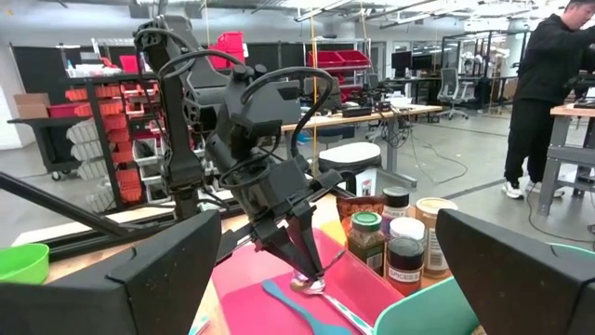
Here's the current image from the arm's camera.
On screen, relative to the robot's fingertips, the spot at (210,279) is lower.
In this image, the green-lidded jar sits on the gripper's right.
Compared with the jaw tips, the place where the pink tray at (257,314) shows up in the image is lower.
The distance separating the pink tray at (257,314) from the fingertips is 36.6 cm.
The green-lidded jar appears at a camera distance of 43.0 cm.
